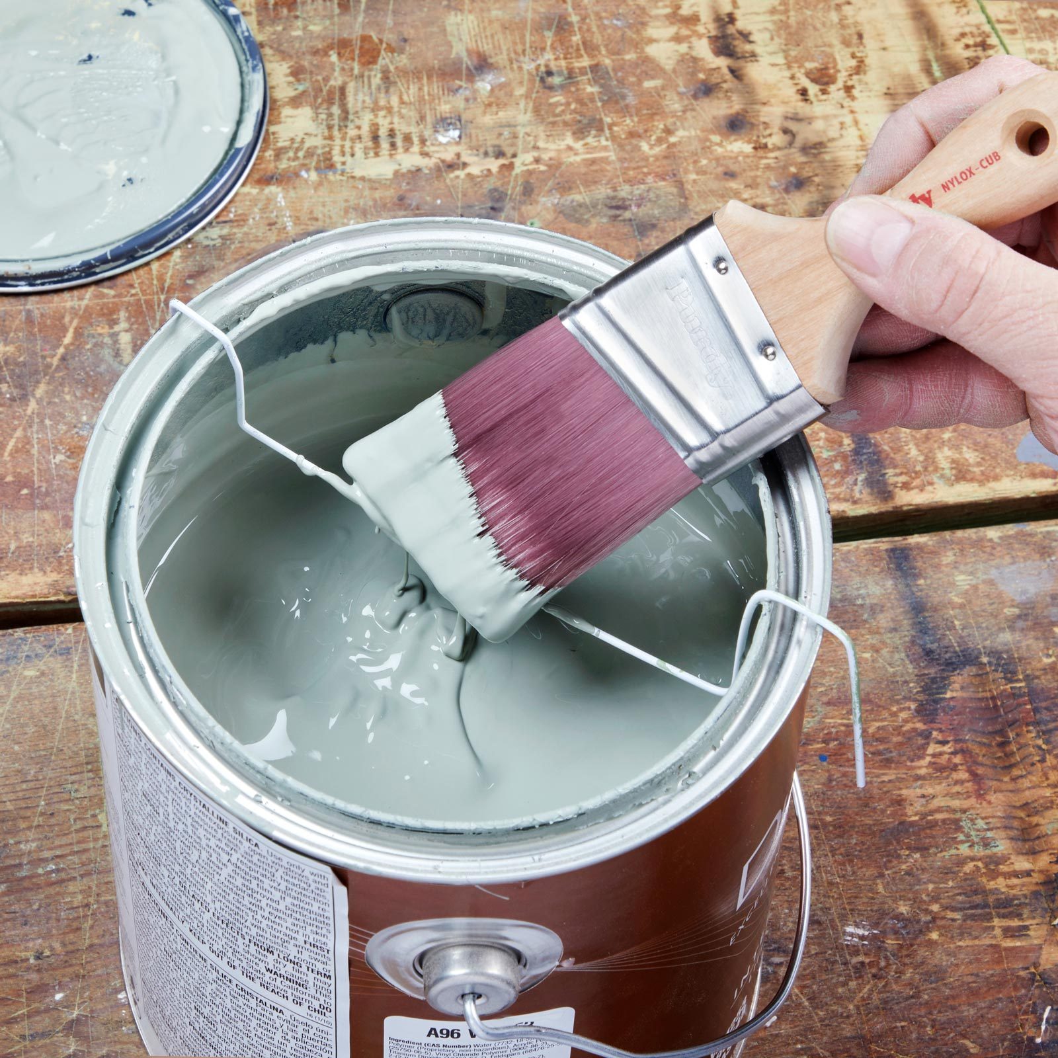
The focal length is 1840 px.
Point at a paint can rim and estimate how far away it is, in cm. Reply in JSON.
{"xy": [386, 837], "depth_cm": 36.4}
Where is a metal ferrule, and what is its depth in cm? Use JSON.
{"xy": [696, 354], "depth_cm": 41.1}
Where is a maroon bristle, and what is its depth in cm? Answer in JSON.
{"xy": [559, 455], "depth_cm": 42.4}
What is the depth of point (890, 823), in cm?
53.3
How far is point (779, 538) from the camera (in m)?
0.403
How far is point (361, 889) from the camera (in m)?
0.366
